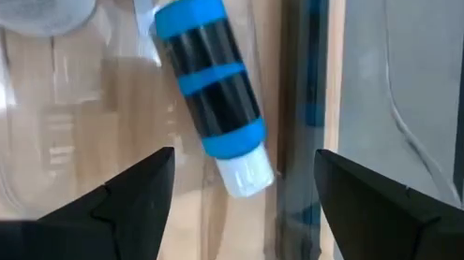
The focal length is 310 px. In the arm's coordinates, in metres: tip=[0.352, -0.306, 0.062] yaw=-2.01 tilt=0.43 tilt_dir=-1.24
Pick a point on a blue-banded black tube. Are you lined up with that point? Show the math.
Blue-banded black tube: pixel (212, 92)
Spot straight below the gripper: (214, 143)
Gap right in the picture ≈ -0.003 m
Gap up in the picture ≈ 0.024 m
Picture right, in the arm's axes = (cos(yaw), sin(yaw)) = (cos(-2.01), sin(-2.01)) = (-0.425, -0.905)
Picture up, in the arm's axes = (-sin(yaw), cos(yaw)) = (0.905, -0.425)
Move = gap right × picture right + gap up × picture up = -0.003 × (-0.425, -0.905) + 0.024 × (0.905, -0.425) = (0.023, -0.007) m
Goal = tip + move = (0.352, -0.306) + (0.023, -0.007) = (0.375, -0.313) m
Length of the move = √(0.023² + (-0.007)²) = 0.024 m
Lined up (within 0.02 m)? 0.024 ≥ 0.02, so no
